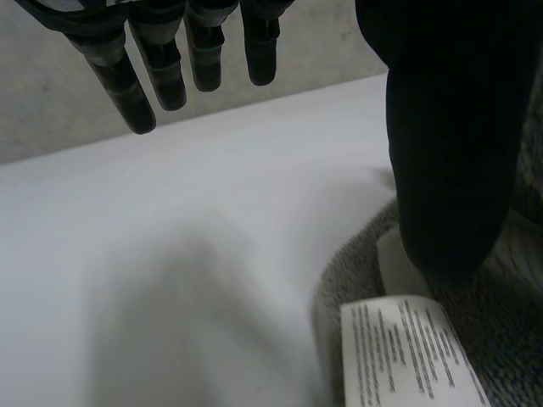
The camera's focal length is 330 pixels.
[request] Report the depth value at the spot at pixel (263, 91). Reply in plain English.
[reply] 72.0 cm, roughly.
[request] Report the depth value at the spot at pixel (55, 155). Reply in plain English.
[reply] 55.0 cm, roughly.
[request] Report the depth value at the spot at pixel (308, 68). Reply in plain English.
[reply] 75.7 cm, roughly.
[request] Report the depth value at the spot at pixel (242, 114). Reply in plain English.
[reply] 65.6 cm, roughly.
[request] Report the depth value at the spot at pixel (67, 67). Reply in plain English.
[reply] 52.9 cm, roughly.
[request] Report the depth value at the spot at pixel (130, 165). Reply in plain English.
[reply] 51.4 cm, roughly.
